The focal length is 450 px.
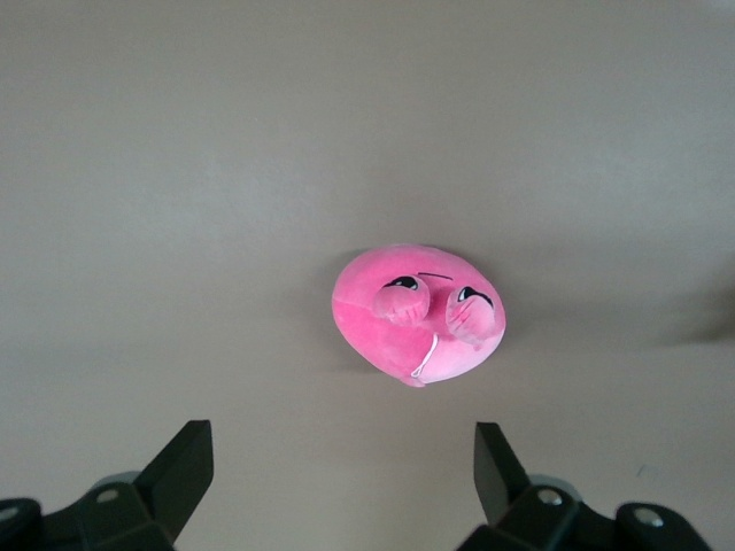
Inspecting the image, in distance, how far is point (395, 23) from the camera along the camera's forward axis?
52.7 cm

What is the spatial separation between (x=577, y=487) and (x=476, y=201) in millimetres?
411

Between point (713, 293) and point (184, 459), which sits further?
point (713, 293)

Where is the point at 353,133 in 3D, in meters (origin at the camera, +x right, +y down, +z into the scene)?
(-0.022, -0.180, 0.546)

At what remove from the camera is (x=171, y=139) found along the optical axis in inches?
21.80

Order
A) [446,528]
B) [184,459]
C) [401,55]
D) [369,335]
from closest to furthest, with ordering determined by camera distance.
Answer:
[184,459]
[369,335]
[401,55]
[446,528]

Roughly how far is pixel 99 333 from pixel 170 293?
11.6cm

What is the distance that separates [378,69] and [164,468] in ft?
1.707

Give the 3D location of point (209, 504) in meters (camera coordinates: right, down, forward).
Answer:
(-0.228, 0.317, 0.624)

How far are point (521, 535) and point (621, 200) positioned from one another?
55.8 cm

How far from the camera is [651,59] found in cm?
52.3

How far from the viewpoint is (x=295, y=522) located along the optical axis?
0.623 metres

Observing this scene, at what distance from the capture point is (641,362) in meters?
0.573

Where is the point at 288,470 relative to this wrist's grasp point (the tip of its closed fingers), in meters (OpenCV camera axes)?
(-0.103, 0.199, 0.447)

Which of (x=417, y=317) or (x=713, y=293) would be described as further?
(x=713, y=293)

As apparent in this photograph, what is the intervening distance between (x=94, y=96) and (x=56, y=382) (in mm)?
383

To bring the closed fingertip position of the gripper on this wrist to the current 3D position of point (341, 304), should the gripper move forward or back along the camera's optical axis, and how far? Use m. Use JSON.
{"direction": "forward", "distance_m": 0.314}

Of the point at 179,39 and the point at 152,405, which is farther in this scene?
the point at 152,405

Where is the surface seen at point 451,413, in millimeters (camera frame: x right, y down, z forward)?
(108, 178, 592)

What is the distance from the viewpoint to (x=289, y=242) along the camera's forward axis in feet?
1.862

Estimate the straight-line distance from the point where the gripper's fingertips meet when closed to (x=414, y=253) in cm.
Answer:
32.1

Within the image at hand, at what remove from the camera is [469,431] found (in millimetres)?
594

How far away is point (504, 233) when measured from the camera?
557 millimetres

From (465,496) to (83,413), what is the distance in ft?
1.769

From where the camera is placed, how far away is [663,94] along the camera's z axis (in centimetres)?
52.8

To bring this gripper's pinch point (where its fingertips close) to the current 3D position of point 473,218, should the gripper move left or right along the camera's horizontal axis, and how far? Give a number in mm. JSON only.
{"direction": "right", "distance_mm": 138}

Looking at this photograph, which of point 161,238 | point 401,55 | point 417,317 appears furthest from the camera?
point 161,238
